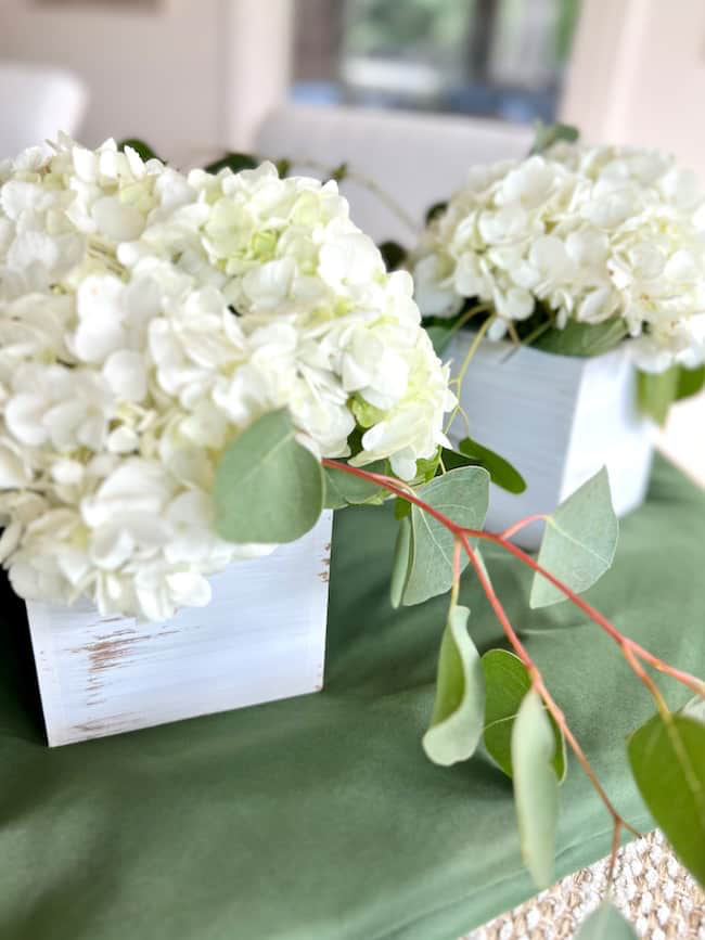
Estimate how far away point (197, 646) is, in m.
0.491
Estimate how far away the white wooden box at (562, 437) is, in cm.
71.5
